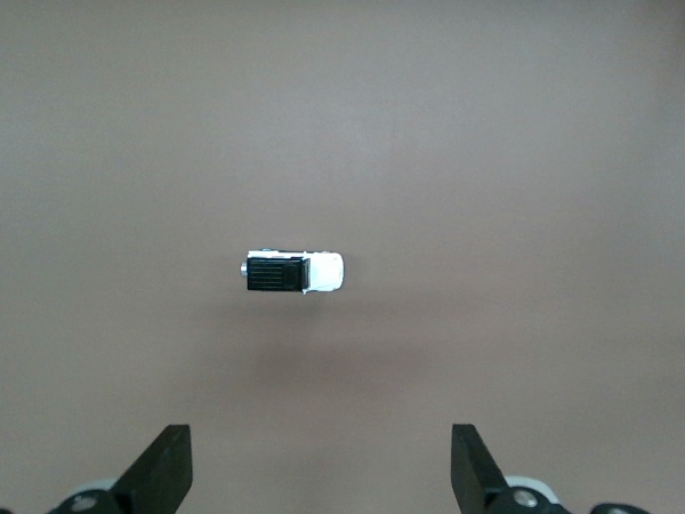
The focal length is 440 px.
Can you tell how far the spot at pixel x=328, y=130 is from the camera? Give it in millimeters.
It's roughly 587 mm from the lens.

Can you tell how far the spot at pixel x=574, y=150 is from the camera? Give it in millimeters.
It's roughly 588 mm from the lens.

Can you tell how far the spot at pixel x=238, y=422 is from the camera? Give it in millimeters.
It's roughly 638 mm from the lens.

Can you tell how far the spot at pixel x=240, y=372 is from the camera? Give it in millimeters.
It's roughly 629 mm from the lens.

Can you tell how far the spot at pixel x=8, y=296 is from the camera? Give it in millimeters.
It's roughly 616 mm from the lens.

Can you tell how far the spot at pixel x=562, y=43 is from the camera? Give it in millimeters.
It's roughly 571 mm from the lens.

